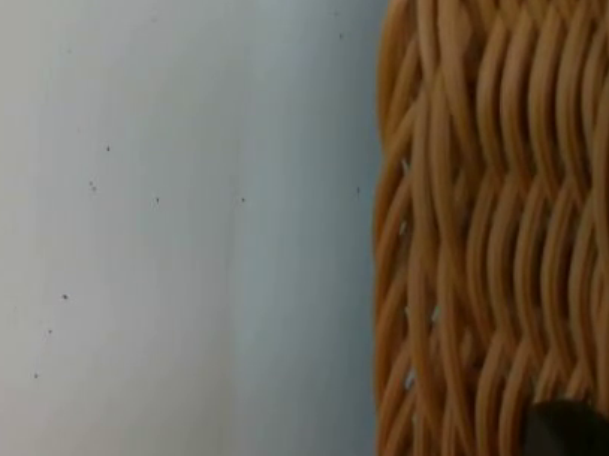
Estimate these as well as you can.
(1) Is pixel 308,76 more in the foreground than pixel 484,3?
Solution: no
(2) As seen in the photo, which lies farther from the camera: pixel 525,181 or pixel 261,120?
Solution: pixel 261,120
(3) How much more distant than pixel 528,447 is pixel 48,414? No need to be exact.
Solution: 0.09 metres
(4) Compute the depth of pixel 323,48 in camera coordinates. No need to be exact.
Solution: 0.25 metres
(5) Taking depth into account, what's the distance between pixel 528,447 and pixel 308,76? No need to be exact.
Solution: 0.15 metres
